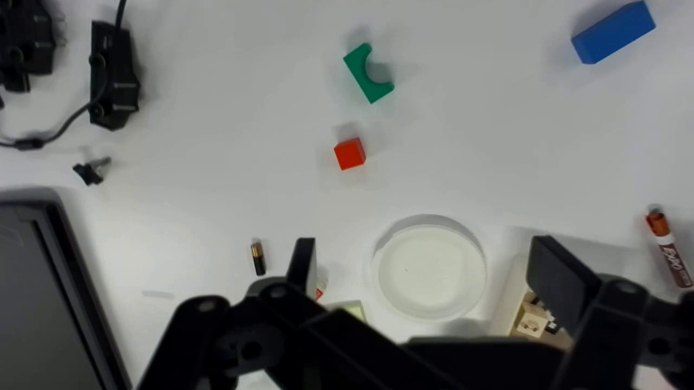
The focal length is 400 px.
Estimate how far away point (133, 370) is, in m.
0.729
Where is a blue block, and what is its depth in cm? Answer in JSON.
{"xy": [613, 32], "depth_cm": 38.6}
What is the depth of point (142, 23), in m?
0.491
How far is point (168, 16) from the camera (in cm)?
48.3
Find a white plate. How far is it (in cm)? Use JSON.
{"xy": [430, 271], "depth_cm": 53.9}
